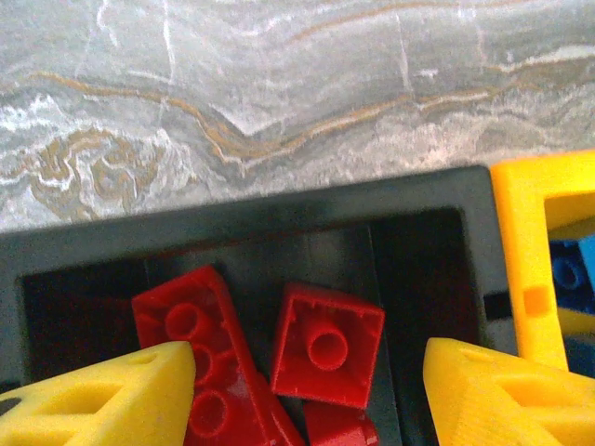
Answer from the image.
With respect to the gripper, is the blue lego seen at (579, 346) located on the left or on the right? Right.
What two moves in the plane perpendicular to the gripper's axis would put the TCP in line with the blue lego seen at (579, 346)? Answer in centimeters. 11cm right / 3cm down.
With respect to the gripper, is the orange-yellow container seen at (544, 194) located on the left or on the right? Right.
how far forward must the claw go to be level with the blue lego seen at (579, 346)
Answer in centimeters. 4cm.
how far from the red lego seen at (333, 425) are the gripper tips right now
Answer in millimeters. 55mm.
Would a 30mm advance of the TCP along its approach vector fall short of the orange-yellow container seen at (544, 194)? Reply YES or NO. NO.
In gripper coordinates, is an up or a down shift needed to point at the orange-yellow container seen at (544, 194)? Up.
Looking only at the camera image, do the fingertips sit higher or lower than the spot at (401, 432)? Higher.
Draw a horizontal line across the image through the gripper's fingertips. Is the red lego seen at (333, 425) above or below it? Below.
